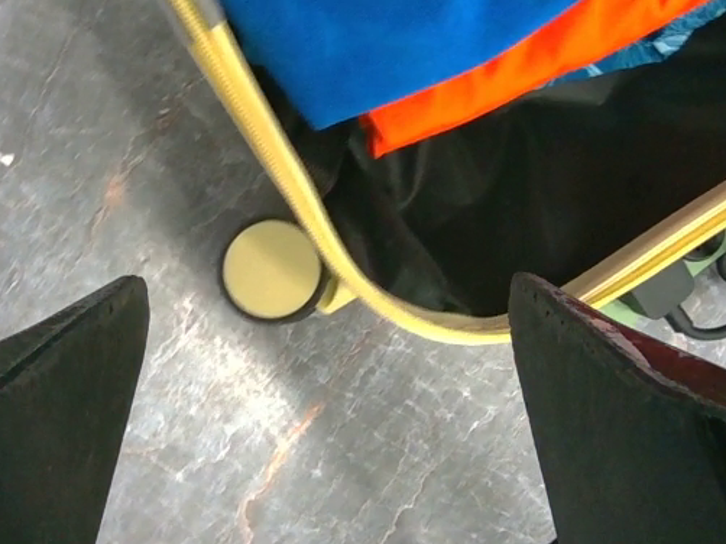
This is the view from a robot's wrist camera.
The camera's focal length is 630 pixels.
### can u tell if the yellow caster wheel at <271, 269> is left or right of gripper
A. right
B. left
B

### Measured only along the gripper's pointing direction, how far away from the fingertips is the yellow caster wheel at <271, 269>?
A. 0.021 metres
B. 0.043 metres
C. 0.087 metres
C

